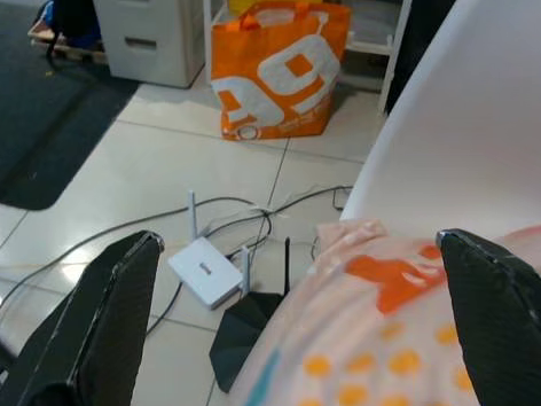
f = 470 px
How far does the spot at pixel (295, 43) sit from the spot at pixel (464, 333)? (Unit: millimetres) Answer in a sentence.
The Euclidean distance from the spot at pixel (464, 333) to the spot at pixel (295, 43) measures 1151 mm.
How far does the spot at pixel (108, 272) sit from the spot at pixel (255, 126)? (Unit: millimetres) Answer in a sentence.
The Euclidean distance from the spot at pixel (255, 126) to the spot at pixel (108, 272) measures 1237 mm.
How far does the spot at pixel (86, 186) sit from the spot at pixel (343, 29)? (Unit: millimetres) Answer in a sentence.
The Euclidean distance from the spot at pixel (343, 29) to the spot at pixel (86, 186) measures 772 mm.
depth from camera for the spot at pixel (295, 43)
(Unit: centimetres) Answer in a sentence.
The camera is separated from the spot at pixel (295, 43) by 116.8 cm.
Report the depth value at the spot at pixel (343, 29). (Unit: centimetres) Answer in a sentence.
The range from the camera to the spot at pixel (343, 29) is 119.1 cm.
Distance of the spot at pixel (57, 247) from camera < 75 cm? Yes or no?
no
